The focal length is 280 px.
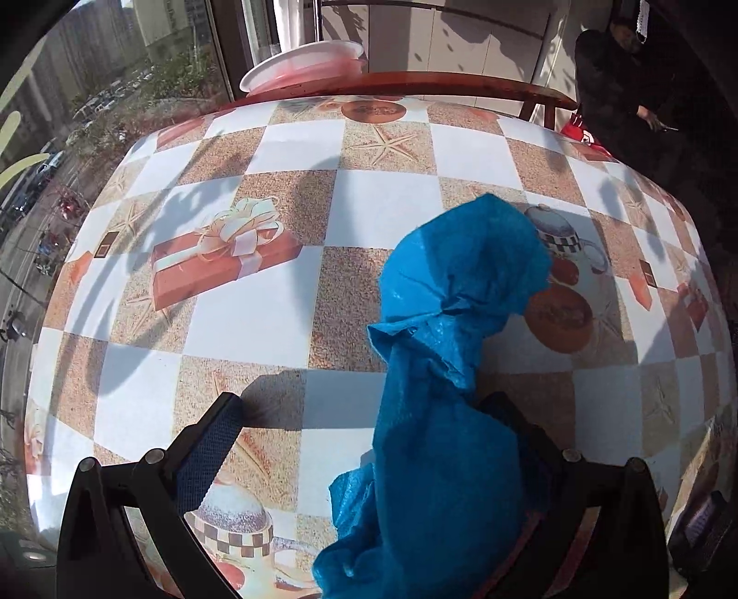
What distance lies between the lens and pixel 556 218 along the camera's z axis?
6.12 inches

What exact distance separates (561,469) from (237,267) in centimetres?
16.3

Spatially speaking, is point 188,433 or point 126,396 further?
point 126,396

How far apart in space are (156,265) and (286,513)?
156mm

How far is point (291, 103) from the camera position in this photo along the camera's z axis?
0.197m

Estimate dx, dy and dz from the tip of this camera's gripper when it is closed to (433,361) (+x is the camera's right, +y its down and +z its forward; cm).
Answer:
(2.5, -1.8, -3.6)

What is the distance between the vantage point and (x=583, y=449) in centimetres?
9.8

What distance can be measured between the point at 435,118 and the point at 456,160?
2.13 inches

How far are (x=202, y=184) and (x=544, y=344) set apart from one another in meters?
0.239

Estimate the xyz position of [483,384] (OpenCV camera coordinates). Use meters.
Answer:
(0.054, 0.031, 0.114)

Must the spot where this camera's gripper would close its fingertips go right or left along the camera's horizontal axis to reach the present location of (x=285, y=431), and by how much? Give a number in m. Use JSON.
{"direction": "left", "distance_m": 0.031}

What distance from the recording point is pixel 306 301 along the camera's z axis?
0.130 m

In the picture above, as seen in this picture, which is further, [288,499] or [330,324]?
[330,324]

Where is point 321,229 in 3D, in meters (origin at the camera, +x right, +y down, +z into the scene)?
(-0.022, -0.046, 0.147)

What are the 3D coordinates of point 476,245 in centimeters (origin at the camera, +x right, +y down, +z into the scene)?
(2.9, -1.7, 6.6)

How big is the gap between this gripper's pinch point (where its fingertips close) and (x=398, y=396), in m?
0.053

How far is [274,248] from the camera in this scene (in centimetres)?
14.3

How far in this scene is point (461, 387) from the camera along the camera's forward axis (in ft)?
0.306

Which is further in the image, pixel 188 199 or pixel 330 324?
pixel 188 199

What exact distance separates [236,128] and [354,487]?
0.881 ft

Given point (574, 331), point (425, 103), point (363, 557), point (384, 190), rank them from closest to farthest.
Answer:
1. point (363, 557)
2. point (574, 331)
3. point (384, 190)
4. point (425, 103)

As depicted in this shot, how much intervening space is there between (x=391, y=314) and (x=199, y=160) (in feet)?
0.679

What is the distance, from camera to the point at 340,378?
0.382 ft

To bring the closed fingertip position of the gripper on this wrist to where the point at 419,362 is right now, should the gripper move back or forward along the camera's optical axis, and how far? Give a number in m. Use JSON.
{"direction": "back", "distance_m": 0.036}

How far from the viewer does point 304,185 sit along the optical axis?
0.528 ft

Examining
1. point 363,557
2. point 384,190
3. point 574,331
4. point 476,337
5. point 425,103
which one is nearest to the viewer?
point 363,557

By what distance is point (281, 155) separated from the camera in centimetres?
17.3
